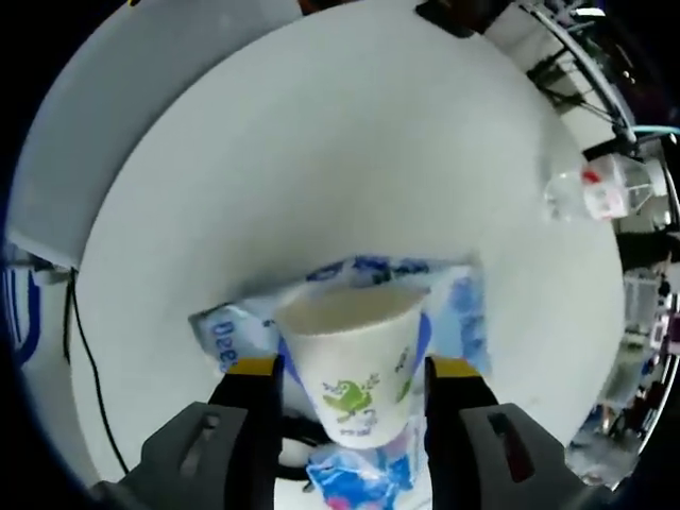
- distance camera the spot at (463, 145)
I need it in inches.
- About 6.8 in
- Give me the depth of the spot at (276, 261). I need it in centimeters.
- About 14.9 cm
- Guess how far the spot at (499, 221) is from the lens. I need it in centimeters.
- About 17.8 cm
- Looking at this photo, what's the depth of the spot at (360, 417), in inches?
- About 3.3 in
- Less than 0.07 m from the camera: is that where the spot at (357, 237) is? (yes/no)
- No
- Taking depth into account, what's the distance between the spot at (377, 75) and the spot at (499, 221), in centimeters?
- About 18.3 cm
